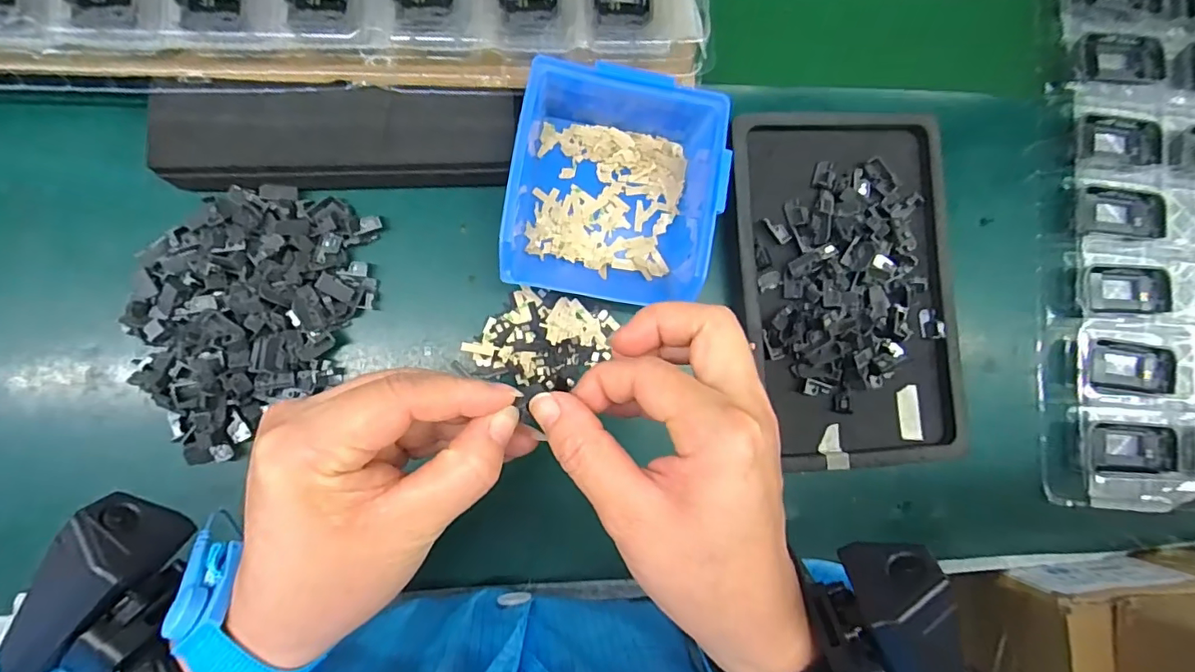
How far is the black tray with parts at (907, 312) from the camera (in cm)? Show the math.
Edges: (828, 112), (861, 467)
Physical span ~ 25.0 cm
Span in the image = sqrt((861 - 828)**2 + (467 - 112)**2) = 357 px
Focal length ~ 520 px
Distance from the camera = focal length * physical span / span in the image = 520 * 25.0 / 357 = 36.4 cm
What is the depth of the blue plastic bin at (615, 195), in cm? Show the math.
Edges: (639, 68), (597, 298)
Physical span ~ 15.0 cm
Span in the image = sqrt((639 - 597)**2 + (298 - 68)**2) = 234 px
Distance from the camera = focal length * physical span / span in the image = 520 * 15.0 / 234 = 33.3 cm
